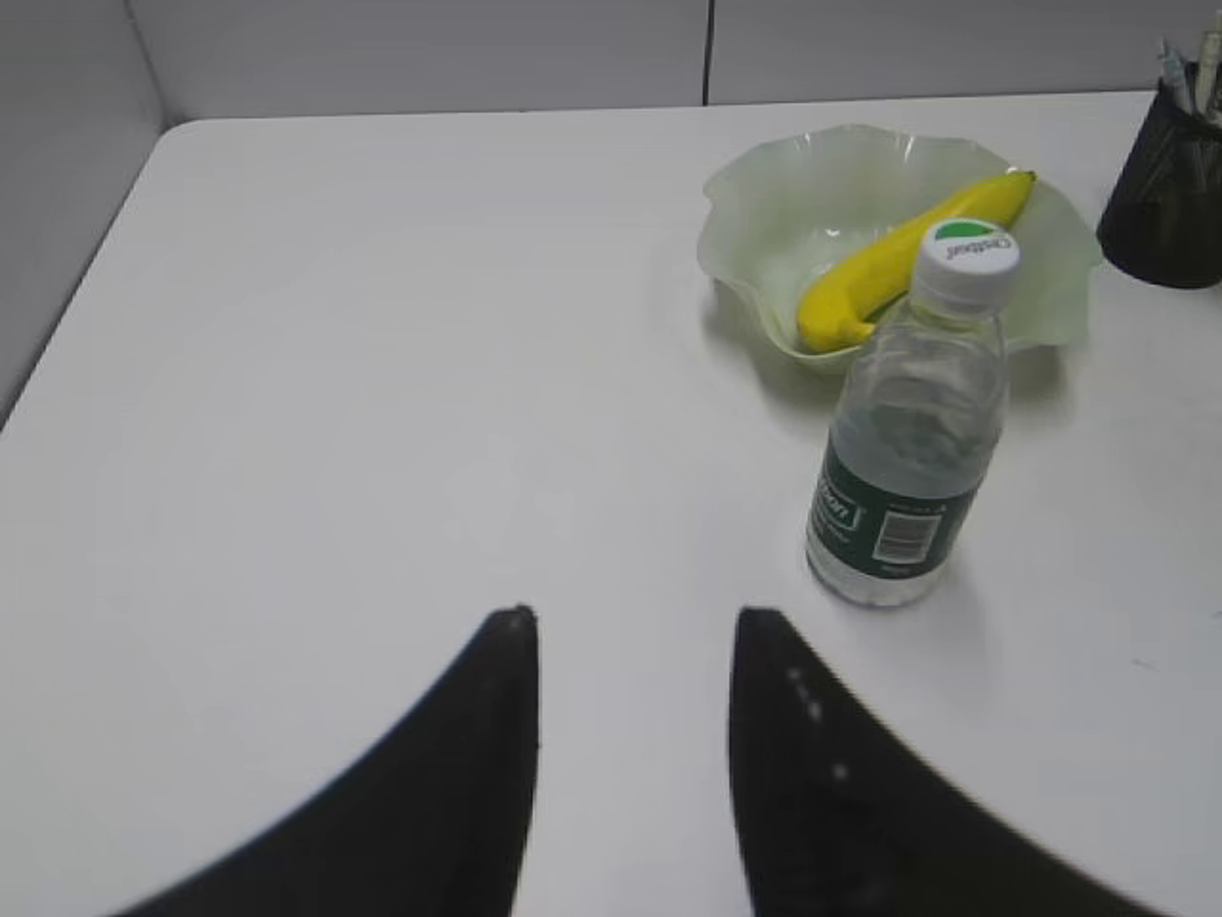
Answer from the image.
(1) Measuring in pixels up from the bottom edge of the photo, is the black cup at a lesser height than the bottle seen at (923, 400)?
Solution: no
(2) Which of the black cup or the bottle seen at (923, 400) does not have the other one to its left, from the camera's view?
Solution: the bottle
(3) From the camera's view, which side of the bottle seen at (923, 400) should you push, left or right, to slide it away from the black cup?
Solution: right
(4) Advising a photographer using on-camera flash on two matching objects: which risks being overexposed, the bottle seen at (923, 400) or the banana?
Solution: the bottle
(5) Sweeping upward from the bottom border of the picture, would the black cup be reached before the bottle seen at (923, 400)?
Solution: no
